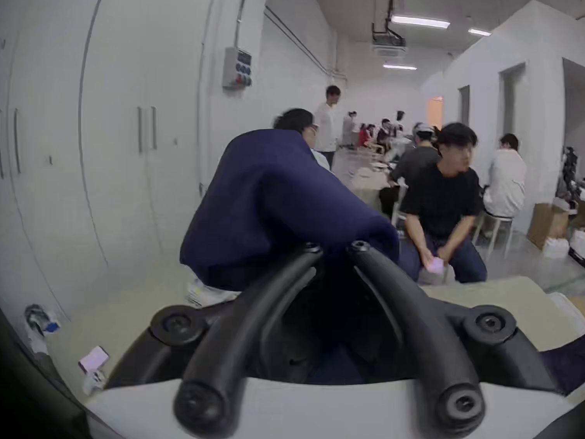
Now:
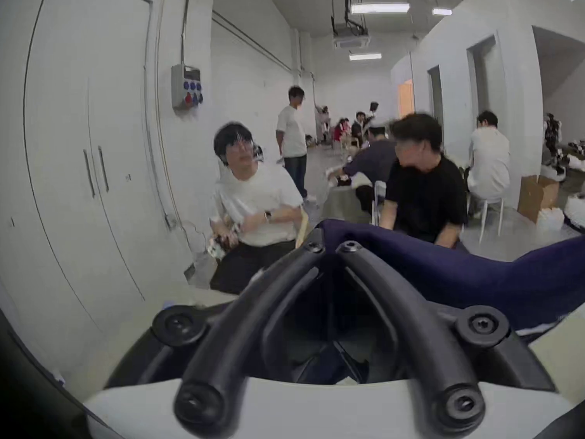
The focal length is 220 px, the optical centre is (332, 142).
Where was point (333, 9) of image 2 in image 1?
[375, 16]
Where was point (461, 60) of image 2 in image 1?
[492, 82]
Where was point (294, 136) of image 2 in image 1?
[326, 133]
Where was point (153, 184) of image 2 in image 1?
[194, 153]
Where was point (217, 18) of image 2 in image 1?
[266, 10]
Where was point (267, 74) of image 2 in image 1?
[305, 70]
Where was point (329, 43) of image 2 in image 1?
[367, 49]
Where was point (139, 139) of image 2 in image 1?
[189, 109]
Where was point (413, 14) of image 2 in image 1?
[451, 31]
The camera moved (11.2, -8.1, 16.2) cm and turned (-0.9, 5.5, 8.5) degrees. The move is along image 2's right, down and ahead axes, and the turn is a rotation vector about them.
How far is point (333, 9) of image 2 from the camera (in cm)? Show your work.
In image 1: (375, 16)
Lens distortion: too large to triangulate
Depth by eye: about 726.1 cm
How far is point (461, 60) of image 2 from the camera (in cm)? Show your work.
In image 1: (492, 82)
Lens distortion: too large to triangulate
Depth by eye: about 325.2 cm
